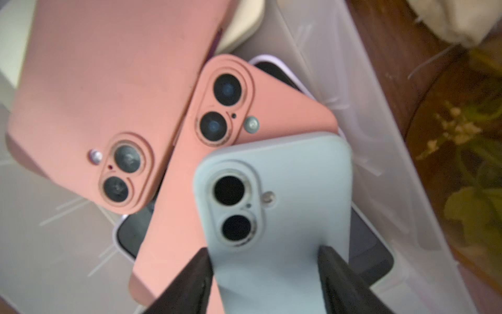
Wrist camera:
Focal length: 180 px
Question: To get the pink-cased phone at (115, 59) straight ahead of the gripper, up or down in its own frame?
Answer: Up

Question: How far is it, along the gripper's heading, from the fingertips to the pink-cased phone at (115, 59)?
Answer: 1.5 inches

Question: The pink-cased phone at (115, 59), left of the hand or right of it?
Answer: Left

